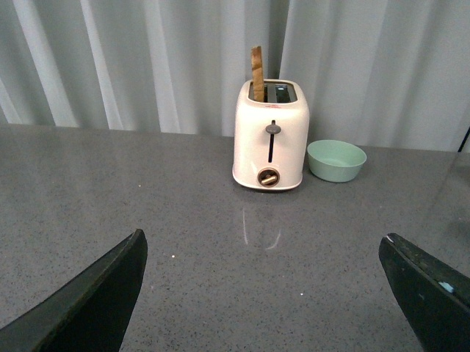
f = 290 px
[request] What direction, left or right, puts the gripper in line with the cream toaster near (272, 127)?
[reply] right
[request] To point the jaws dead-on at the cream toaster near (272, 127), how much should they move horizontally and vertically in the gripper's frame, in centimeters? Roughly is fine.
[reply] right: 5, down: 9
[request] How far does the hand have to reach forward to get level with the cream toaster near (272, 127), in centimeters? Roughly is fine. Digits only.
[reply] 36
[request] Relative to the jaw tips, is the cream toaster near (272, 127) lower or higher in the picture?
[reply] higher
